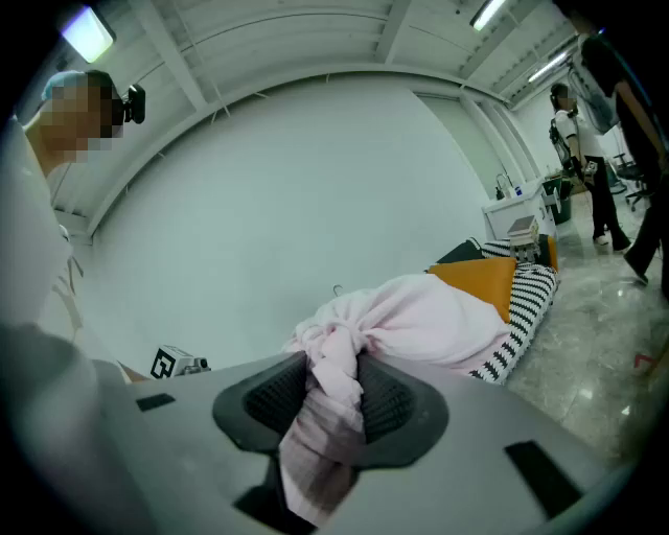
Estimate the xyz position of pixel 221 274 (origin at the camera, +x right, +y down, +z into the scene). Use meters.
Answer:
(-0.737, 0.029, 0.885)

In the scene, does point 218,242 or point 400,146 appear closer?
point 218,242

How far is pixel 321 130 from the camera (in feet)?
3.276

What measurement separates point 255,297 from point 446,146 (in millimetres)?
2167

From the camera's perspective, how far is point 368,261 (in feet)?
3.323

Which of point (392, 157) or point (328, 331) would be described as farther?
point (392, 157)

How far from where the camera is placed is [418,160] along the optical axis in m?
1.098

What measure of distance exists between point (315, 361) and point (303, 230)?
940 millimetres

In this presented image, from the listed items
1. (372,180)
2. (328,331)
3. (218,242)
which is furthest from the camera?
(372,180)

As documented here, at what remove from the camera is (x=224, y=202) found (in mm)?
900

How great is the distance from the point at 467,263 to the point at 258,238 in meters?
1.200

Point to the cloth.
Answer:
(418, 319)

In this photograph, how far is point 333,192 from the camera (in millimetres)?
997

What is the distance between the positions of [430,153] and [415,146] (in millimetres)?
158

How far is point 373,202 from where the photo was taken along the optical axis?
3.378 feet

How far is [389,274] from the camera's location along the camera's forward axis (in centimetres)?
102.8

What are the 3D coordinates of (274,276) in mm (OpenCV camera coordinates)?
(-378, 41, 933)

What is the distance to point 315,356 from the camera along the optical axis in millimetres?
100
